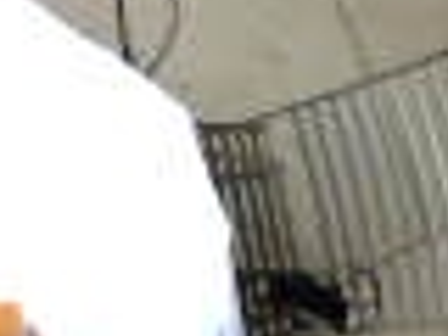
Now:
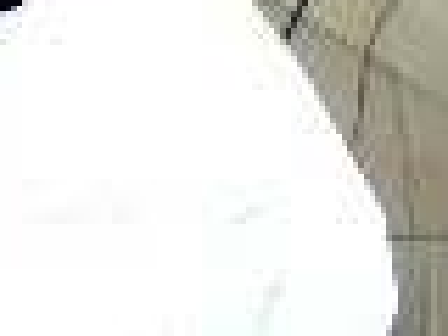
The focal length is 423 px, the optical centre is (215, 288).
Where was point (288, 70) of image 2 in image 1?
out of view
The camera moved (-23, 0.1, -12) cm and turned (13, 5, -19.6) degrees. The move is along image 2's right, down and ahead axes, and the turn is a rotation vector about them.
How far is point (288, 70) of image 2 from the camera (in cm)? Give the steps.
In image 1: out of view, so can't triangulate
Depth by eye ≈ 43.4 cm
